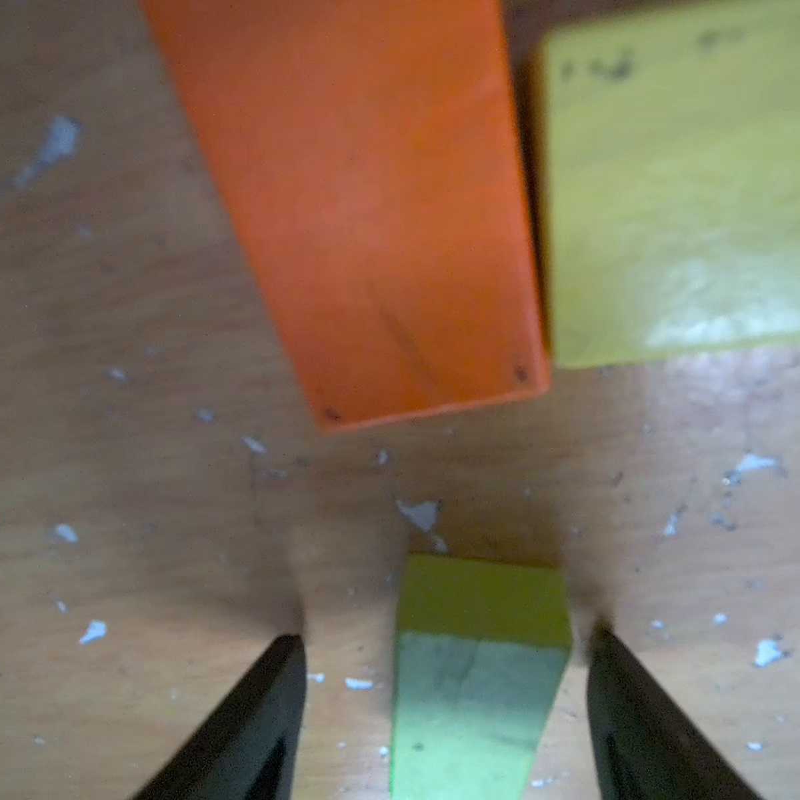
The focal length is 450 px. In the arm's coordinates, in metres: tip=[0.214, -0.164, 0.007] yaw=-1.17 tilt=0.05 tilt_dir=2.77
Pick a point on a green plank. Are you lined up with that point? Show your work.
Green plank: at (474, 700)
Spot straight below the gripper: (437, 658)
Error right in the picture ≈ 0.007 m
Error up in the picture ≈ 0.011 m (measured parallel to the ground, though from here the point appears below the landing spot)
Picture right, in the arm's axes = (cos(yaw), sin(yaw)) = (cos(-1.17), sin(-1.17)) = (0.390, -0.921)
Picture up, in the arm's axes = (-sin(yaw), cos(yaw)) = (0.921, 0.390)
Move = error right * picture right + error up * picture up = 0.007 * (0.390, -0.921) + 0.011 * (0.921, 0.390) = (0.013, -0.002) m
Goal = tip + move = (0.214, -0.164) + (0.013, -0.002) = (0.227, -0.166) m
Distance to move = sqrt(0.013^2 + (-0.002)^2) = 0.013 m
Lined up (within 0.02 m)? 0.013 < 0.02, so yes
